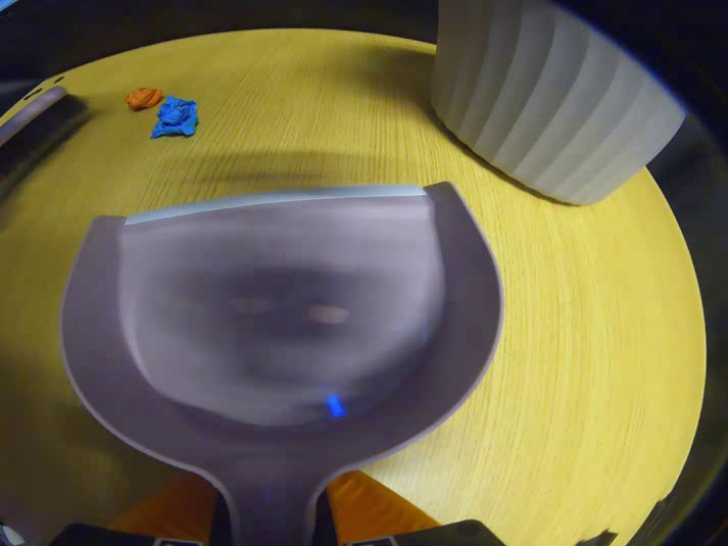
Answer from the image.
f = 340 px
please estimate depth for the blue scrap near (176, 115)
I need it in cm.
Around 19.5 cm.

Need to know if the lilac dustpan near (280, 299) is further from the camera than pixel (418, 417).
Yes.

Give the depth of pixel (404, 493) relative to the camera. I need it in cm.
Around 12.6 cm.

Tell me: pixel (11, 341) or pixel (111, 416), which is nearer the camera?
Pixel (111, 416).

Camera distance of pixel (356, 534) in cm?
Around 6.7 cm.

